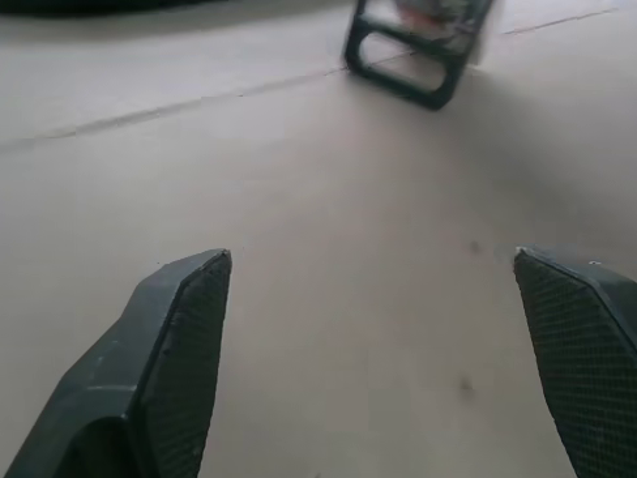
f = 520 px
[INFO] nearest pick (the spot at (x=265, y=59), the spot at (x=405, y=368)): the spot at (x=405, y=368)
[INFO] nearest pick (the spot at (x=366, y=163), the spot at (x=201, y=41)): the spot at (x=366, y=163)
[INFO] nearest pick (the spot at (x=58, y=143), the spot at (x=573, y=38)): the spot at (x=58, y=143)
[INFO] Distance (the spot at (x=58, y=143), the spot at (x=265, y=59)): 148 millimetres
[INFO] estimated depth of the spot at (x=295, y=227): 232 millimetres
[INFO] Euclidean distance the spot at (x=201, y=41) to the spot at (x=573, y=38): 330 millimetres
